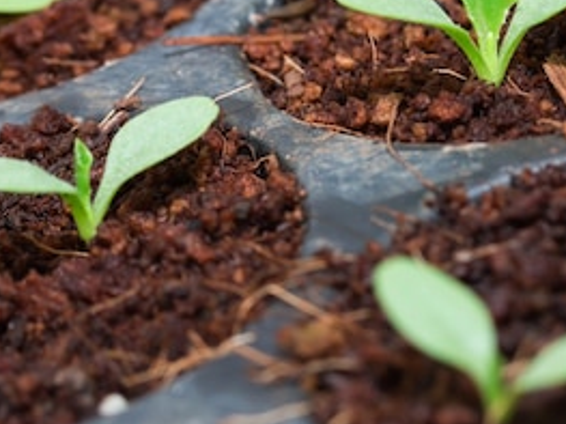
### Distance of the green leaf near 442,319 from the lens? Use inches. Leave out the unit.
6.0

